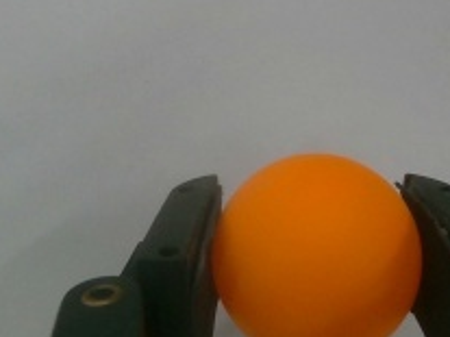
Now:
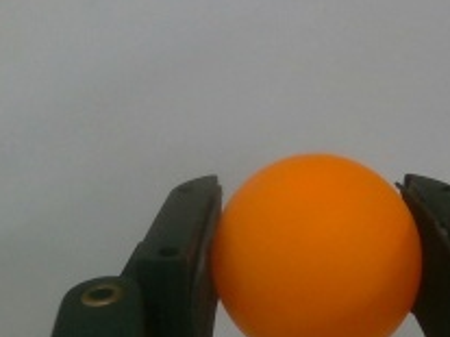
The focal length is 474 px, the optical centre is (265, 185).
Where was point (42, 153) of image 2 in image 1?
out of view
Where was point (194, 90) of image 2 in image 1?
out of view
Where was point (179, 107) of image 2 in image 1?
out of view
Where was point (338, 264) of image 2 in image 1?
moved
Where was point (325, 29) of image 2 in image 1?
[130, 27]
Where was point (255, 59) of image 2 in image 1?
[9, 87]
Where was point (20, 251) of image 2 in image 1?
out of view
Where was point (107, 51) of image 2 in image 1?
out of view
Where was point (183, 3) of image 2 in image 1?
out of view
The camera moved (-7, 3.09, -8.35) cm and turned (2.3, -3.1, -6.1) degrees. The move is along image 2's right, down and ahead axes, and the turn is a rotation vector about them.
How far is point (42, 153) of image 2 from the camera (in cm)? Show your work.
Same point in image 1: out of view, so can't triangulate
Depth ≈ 20.5 cm
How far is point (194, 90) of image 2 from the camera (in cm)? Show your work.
Same point in image 1: out of view, so can't triangulate
Depth ≈ 23.4 cm
